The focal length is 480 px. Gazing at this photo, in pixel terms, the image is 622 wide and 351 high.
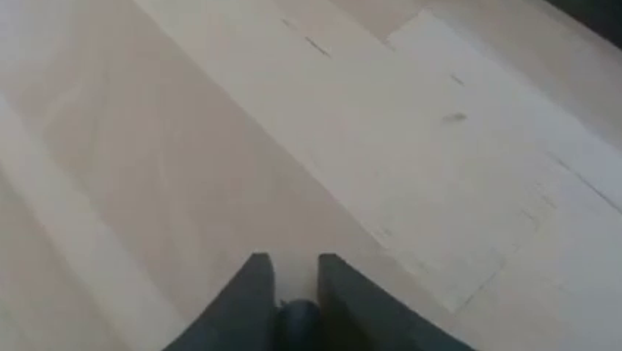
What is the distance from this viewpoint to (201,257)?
0.328 ft

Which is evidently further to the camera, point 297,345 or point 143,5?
point 143,5

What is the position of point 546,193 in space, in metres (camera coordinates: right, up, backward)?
(0.054, -0.004, -0.117)

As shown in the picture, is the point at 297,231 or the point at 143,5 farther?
the point at 143,5

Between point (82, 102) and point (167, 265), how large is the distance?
0.159 ft

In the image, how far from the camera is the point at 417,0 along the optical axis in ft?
0.465

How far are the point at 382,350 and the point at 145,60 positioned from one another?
94mm

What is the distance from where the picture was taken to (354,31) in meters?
0.134

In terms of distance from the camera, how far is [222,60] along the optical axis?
12.5 centimetres

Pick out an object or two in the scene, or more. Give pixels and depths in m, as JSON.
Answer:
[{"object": "small dark berry", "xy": [297, 338], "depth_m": 0.094}]

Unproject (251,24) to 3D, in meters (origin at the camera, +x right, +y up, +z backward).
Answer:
(-0.016, 0.041, -0.131)

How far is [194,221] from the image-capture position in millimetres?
104

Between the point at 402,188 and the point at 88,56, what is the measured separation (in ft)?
0.282

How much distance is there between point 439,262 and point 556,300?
0.083ft

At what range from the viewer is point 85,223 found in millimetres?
100

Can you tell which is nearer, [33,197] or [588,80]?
[33,197]

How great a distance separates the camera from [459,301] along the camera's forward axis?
0.337ft

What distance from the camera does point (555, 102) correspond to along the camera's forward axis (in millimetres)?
131
